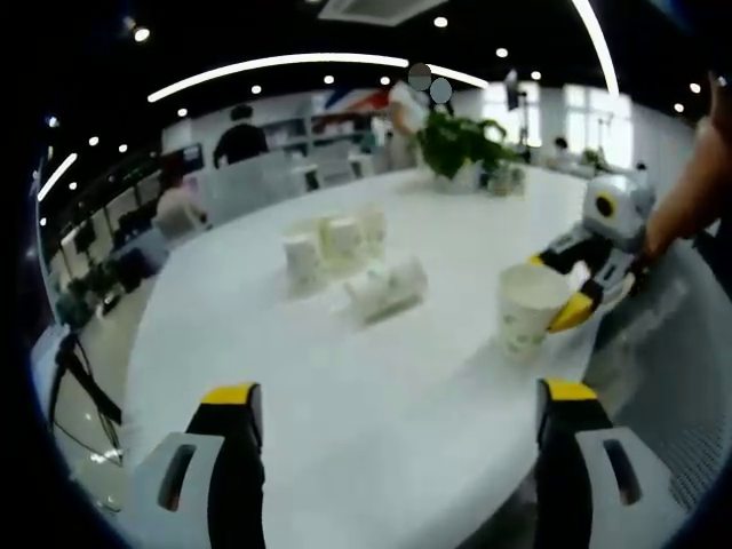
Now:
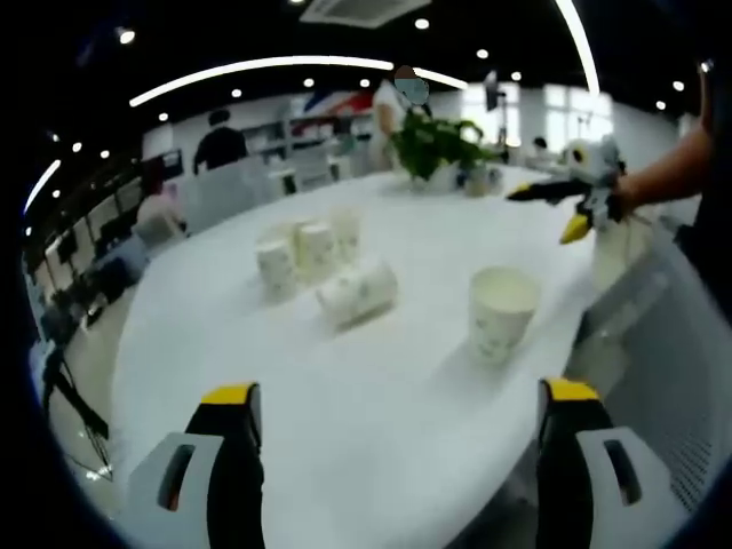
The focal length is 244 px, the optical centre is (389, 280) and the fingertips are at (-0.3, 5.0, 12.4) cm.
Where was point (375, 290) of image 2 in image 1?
[404, 283]
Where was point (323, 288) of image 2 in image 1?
[351, 281]
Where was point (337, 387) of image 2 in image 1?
[363, 379]
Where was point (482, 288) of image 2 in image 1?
[510, 285]
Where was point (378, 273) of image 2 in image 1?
[407, 267]
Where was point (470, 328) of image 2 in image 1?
[498, 324]
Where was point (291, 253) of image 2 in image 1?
[317, 246]
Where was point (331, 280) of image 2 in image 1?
[359, 273]
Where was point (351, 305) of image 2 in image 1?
[380, 298]
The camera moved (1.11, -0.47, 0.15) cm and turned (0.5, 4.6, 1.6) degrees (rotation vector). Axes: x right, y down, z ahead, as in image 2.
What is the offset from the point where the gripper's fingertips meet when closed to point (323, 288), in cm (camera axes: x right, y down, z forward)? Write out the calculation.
Match in image 1: (351, 281)
Lens distortion: small
Corrected for the turn = (351, 281) rotated by (-0.5, -4.6, -1.6) degrees = (331, 285)
Disparity in x = 331 - 323 = 8 px, too small to triangulate
Estimated depth: about 28.2 cm
Right of the camera: about -7.9 cm
Down from the camera: about 1.0 cm
From the fingertips = (right, down, depth) - fingertips = (-7.9, 1.0, 28.2) - (-0.3, 5.0, 12.4) = (-7.6, -4.0, 15.8) cm
Between the fingers? no
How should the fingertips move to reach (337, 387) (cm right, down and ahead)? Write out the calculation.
Match in image 1: (363, 379)
Lens distortion: too large to triangulate
Estimated depth: about 22.0 cm
Right of the camera: about -5.1 cm
Down from the camera: about 10.4 cm
From the fingertips = (right, down, depth) - fingertips = (-5.1, 10.4, 22.0) - (-0.3, 5.0, 12.4) = (-4.8, 5.4, 9.6) cm
Between the fingers? no
